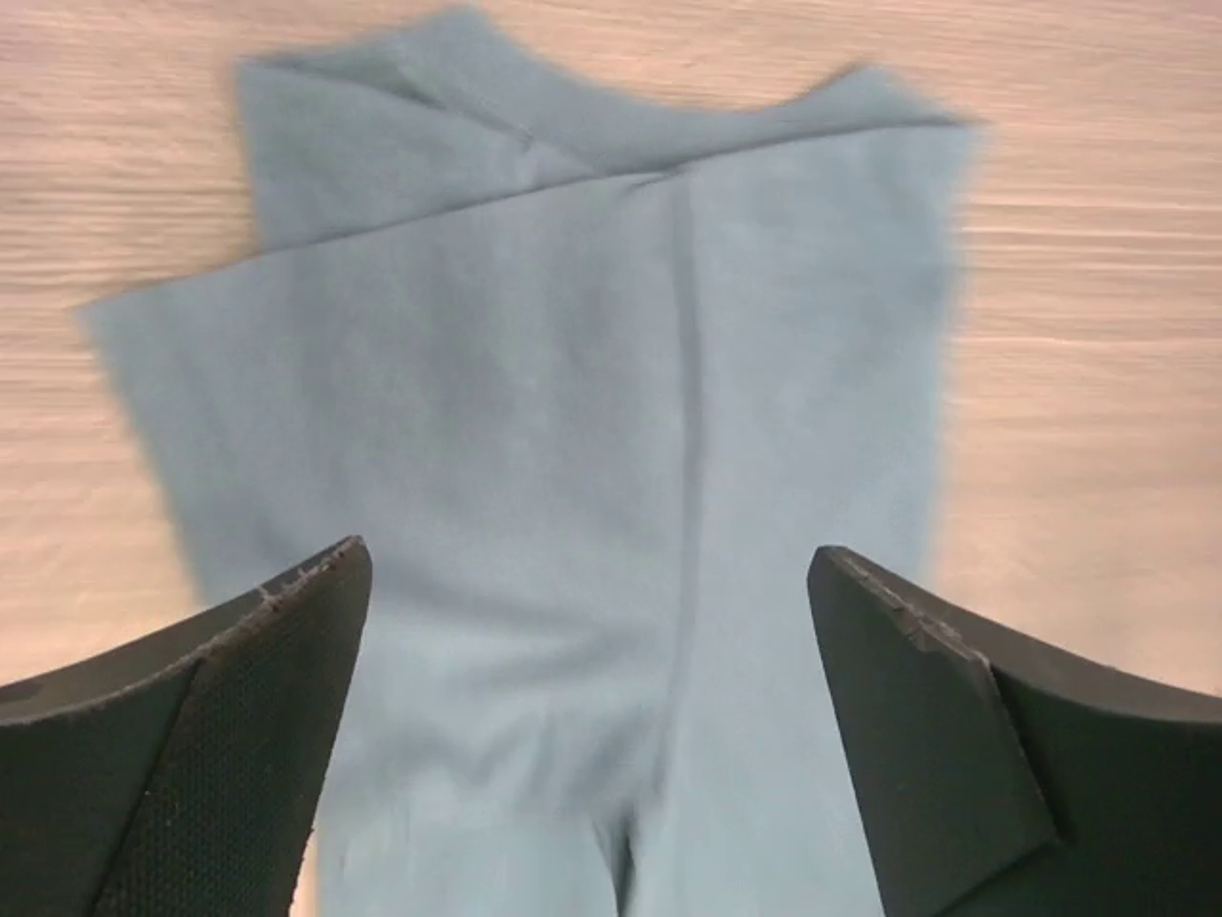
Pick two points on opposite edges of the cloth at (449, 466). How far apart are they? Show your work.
Physical size: about 29.1 cm
Edges: (143, 435), (929, 517)
Apparent size = sqrt((929 - 143)^2 + (517 - 435)^2) = 790 px
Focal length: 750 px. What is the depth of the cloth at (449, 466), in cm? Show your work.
Depth = focal length * physical size / apparent size = 750 * 29.1 / 790 = 27.6 cm
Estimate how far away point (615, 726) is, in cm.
28.2
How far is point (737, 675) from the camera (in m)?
0.29
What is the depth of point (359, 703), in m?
0.26
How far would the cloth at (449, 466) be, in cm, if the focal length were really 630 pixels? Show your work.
Depth = focal length * physical size / apparent size = 630 * 29.1 / 790 = 23.2 cm
